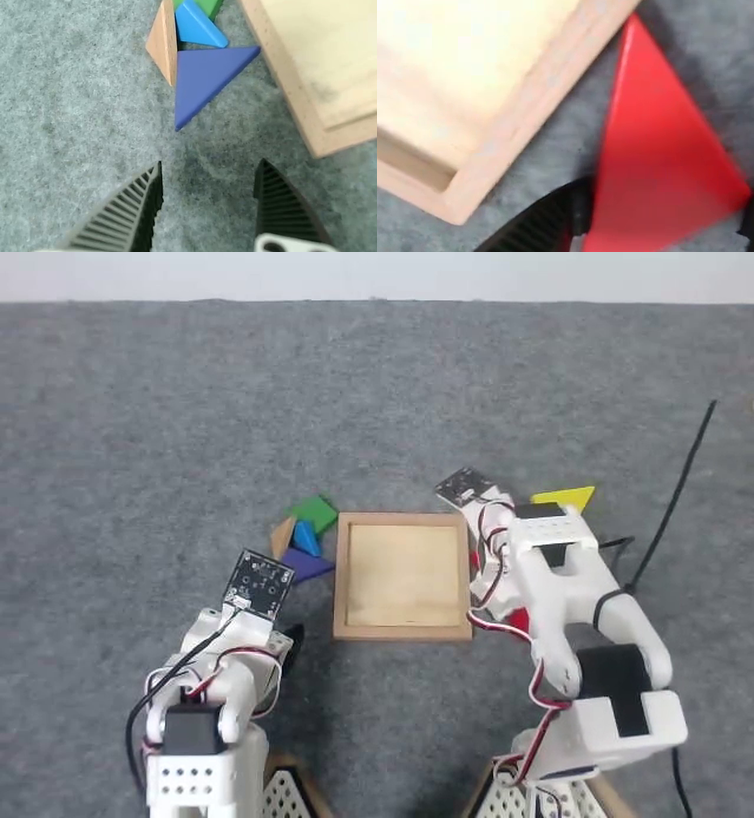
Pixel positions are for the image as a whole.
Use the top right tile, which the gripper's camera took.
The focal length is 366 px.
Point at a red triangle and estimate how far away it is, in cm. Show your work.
Pixel: (654, 168)
Edges: (601, 152), (744, 180)
Apparent size = sqrt((744 - 601)**2 + (180 - 152)**2) = 146 px
Actual size ~ 4.6 cm
Depth = focal length * actual size / apparent size = 366 * 4.6 / 146 = 11.5 cm
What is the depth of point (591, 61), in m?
0.097
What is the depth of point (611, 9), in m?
0.090
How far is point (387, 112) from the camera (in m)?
0.109
